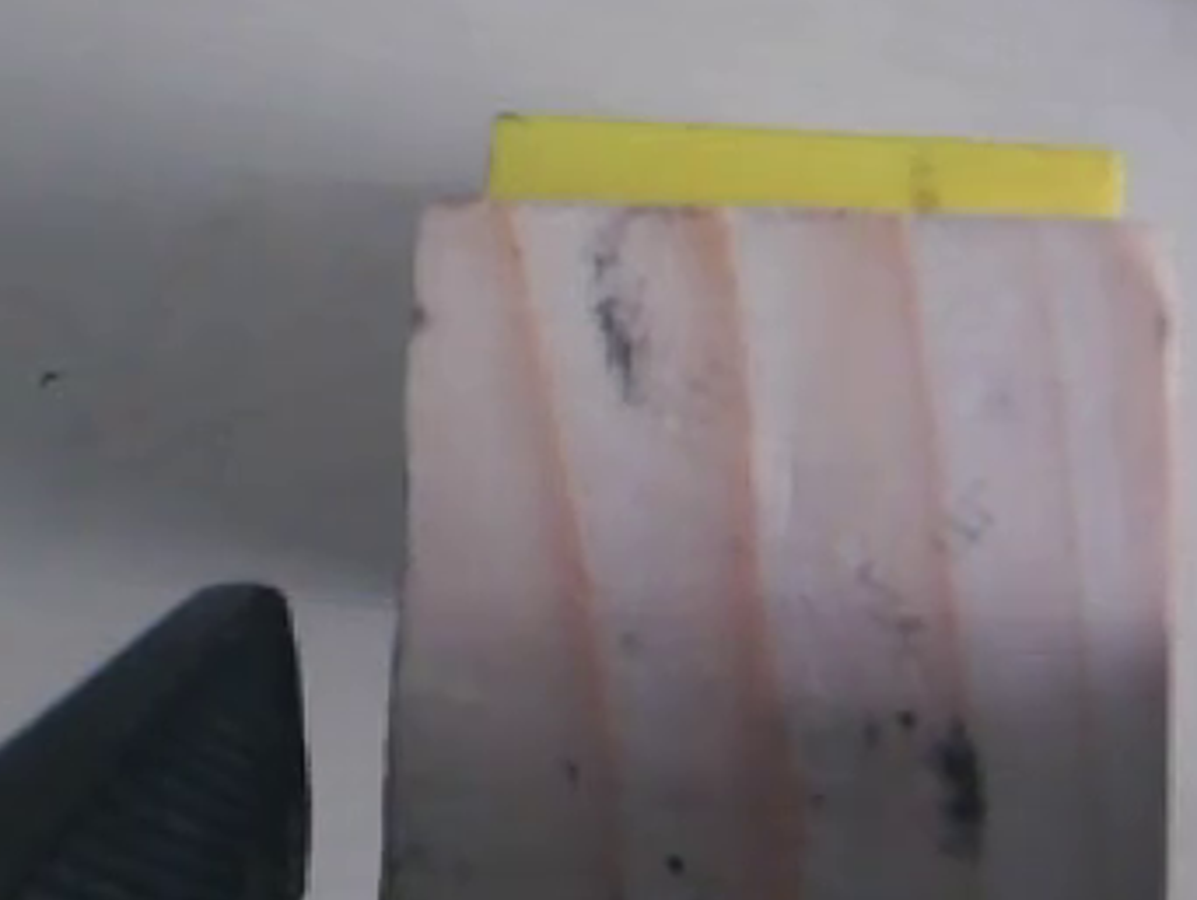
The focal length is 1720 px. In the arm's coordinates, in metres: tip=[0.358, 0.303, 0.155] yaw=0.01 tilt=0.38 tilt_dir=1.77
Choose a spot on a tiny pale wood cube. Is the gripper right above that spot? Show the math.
Tiny pale wood cube: pixel (782, 709)
Where the gripper would land: (786, 710)
Gap right in the picture ≈ 0.000 m
Gap up in the picture ≈ 0.004 m
Picture right, in the arm's axes = (cos(yaw), sin(yaw)) = (cos(0.01), sin(0.01)) = (1.000, 0.010)
Picture up, in the arm's axes = (-sin(yaw), cos(yaw)) = (-0.010, 1.000)
Move = gap right × picture right + gap up × picture up = 0.000 × (1.000, 0.010) + 0.004 × (-0.010, 1.000) = (0.000, 0.004) m
New position = tip + move = (0.358, 0.303) + (0.000, 0.004) = (0.358, 0.307) m
Length of the move = √(0.000² + 0.004²) = 0.004 m
Lined up (within 0.02 m)? 0.004 < 0.02, so yes
